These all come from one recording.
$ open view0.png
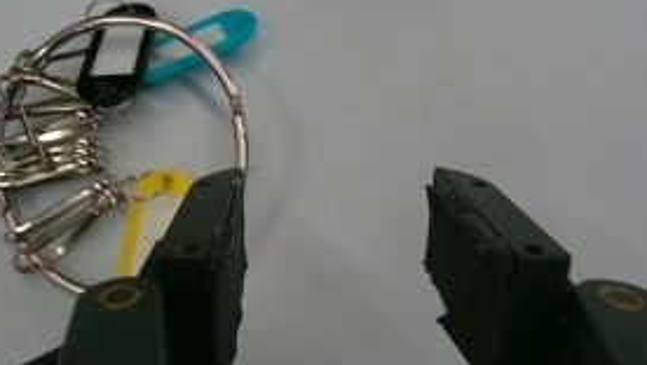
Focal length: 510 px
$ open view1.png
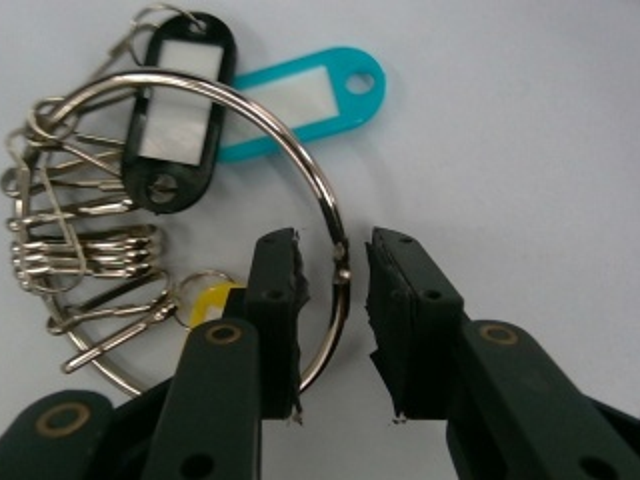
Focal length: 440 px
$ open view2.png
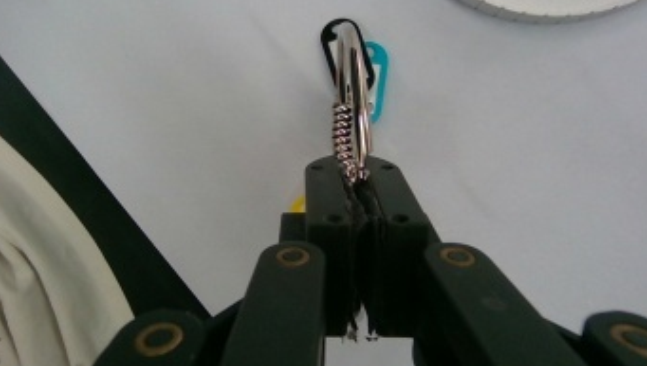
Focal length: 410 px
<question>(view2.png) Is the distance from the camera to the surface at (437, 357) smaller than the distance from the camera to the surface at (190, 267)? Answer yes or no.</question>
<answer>Yes</answer>
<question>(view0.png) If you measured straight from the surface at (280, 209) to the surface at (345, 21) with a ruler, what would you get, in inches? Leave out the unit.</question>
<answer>2.9</answer>
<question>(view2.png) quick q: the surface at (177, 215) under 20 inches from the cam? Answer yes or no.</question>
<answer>Yes</answer>
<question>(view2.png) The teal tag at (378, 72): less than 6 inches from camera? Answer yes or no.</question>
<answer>No</answer>
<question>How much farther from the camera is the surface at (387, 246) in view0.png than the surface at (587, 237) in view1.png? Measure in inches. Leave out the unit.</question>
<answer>1.9</answer>
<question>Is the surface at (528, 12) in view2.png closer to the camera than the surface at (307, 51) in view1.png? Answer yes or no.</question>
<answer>No</answer>
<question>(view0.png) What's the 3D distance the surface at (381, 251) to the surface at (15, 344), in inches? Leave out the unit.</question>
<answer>4.6</answer>
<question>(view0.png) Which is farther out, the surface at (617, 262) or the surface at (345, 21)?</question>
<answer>surface at (345, 21)</answer>
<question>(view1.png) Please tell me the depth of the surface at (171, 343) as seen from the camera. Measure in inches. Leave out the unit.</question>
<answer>4.8</answer>
